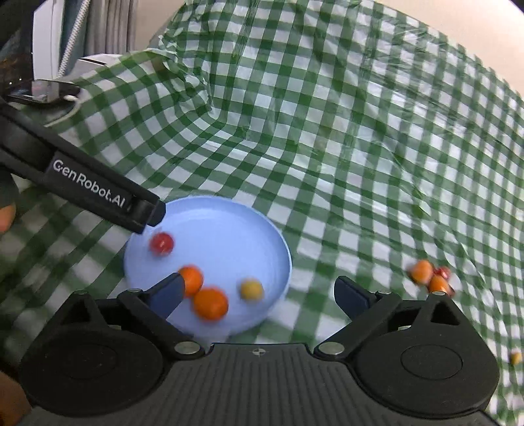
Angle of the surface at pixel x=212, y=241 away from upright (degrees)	88
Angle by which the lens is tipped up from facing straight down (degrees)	47
